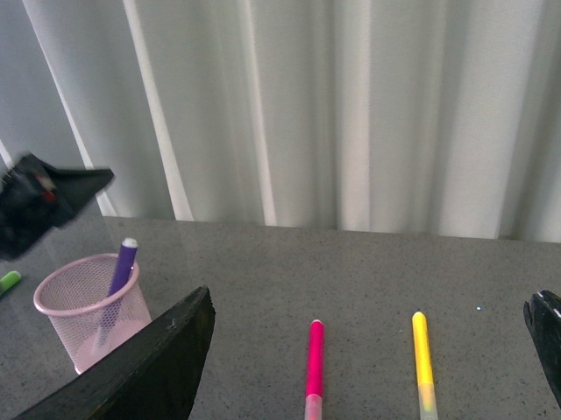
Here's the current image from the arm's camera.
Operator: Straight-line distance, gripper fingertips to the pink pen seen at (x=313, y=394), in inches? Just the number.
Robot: 11.6
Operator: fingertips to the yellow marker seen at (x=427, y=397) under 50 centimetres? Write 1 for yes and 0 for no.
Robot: 1
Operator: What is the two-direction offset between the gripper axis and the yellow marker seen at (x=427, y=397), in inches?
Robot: right 3.1 and down 10.0
